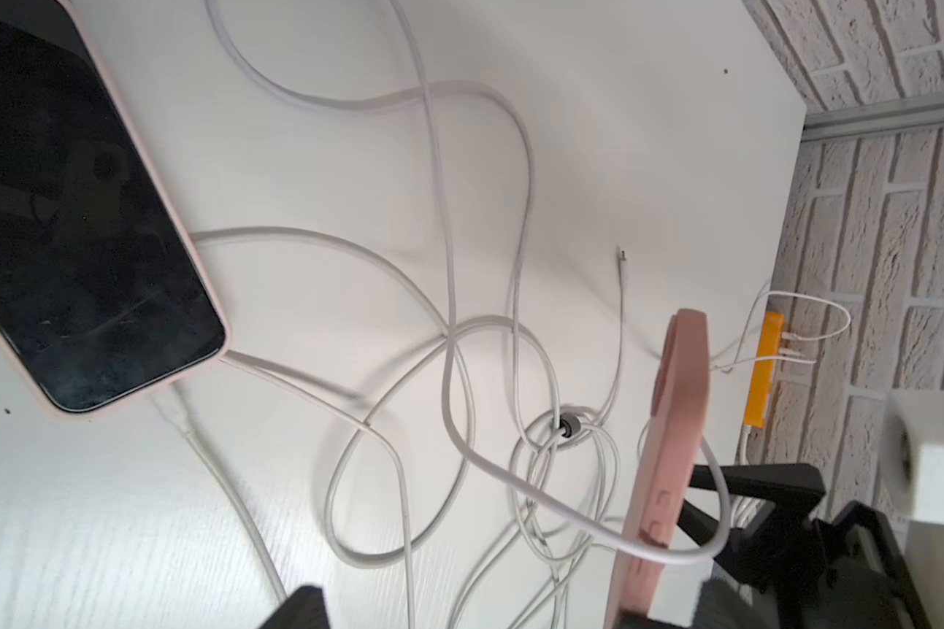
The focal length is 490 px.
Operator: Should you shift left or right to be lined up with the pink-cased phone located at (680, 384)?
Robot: right
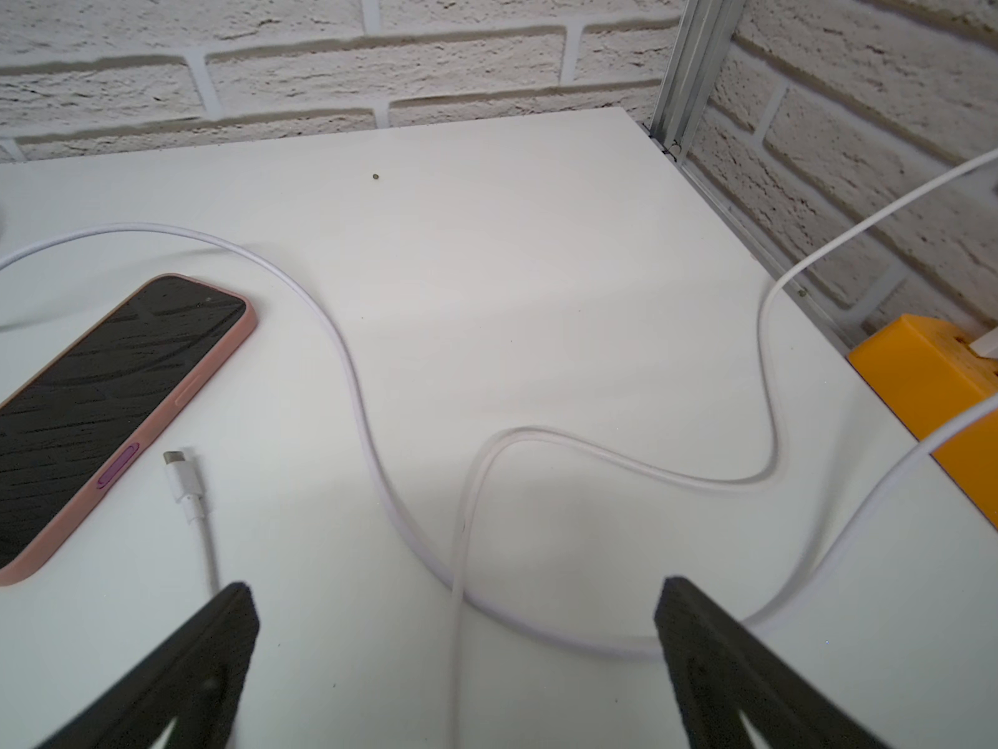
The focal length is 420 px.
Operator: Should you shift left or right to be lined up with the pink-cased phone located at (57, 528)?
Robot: left
